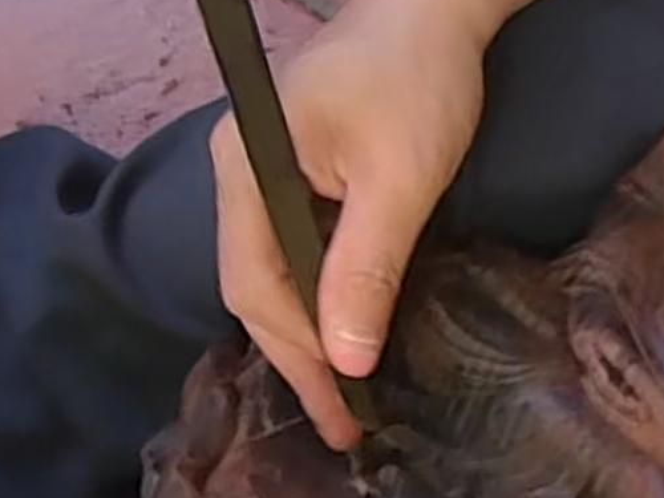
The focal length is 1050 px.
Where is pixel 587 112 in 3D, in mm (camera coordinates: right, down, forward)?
(85, -46, 348)

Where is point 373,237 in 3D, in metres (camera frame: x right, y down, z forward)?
(0.011, -0.003, 0.281)

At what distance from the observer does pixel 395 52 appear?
282 mm

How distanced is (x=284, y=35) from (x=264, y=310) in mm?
305

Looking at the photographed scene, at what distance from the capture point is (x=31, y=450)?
40.6 centimetres

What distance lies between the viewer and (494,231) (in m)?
0.364

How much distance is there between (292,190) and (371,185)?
0.021 metres

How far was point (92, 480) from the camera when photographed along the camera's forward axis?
1.332 ft

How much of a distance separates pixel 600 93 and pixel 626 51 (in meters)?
0.016

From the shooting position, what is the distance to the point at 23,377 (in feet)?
1.311

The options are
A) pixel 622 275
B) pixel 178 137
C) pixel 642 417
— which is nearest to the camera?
pixel 642 417

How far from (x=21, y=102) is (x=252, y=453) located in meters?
0.309

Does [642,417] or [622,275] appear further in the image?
[622,275]

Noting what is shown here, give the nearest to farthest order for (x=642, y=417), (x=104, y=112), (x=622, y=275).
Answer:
(x=642, y=417) → (x=622, y=275) → (x=104, y=112)

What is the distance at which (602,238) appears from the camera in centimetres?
33.8

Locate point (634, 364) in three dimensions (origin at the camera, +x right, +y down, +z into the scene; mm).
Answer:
(83, 32, 289)

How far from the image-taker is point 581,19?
0.333m

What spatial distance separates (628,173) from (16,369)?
235mm

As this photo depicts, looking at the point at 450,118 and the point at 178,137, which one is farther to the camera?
the point at 178,137

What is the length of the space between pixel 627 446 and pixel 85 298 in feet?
0.628

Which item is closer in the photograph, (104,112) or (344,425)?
(344,425)

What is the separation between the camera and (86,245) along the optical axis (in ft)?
1.212

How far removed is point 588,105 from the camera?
0.347 metres
